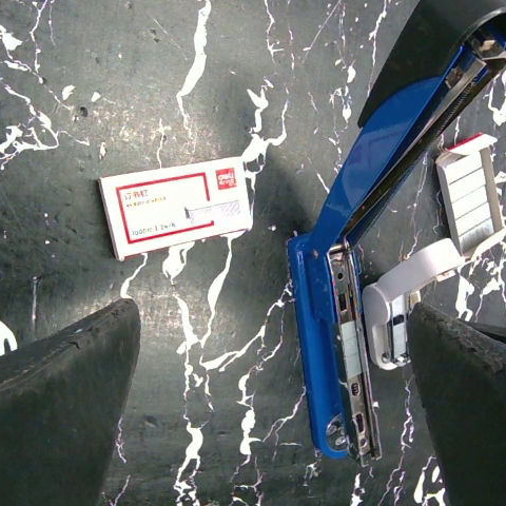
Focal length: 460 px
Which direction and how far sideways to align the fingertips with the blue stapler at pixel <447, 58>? Right: 56 millimetres.
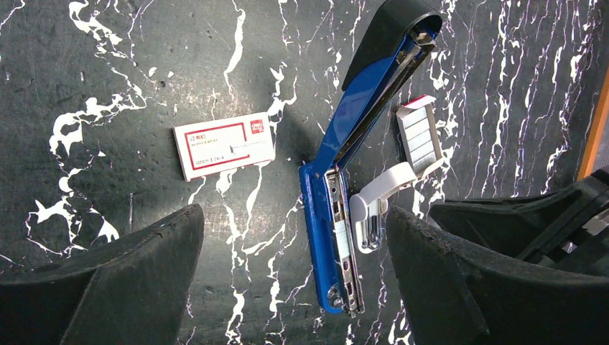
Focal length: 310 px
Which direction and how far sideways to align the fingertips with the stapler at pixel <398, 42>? Right: 51 millimetres.
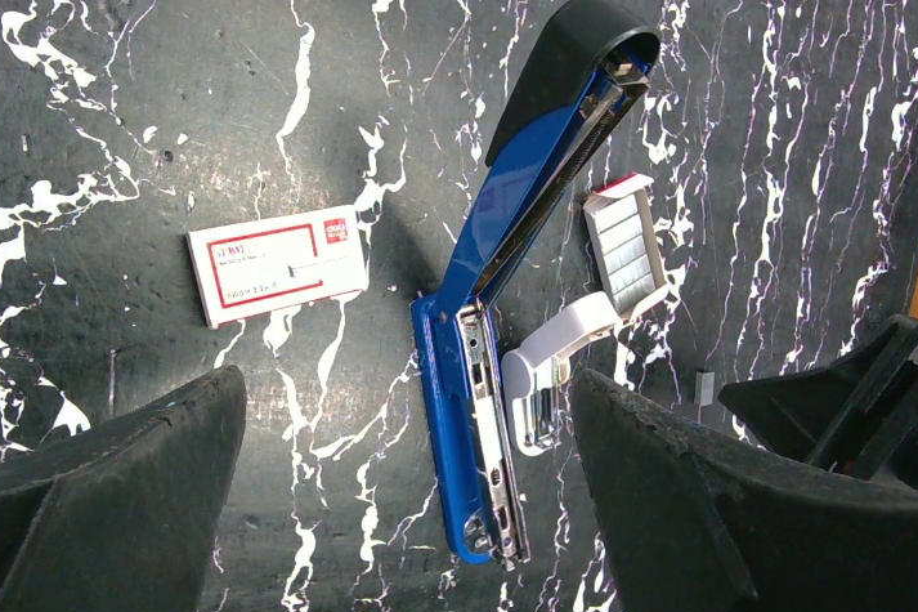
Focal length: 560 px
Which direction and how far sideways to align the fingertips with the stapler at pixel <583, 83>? Right: 49 millimetres.
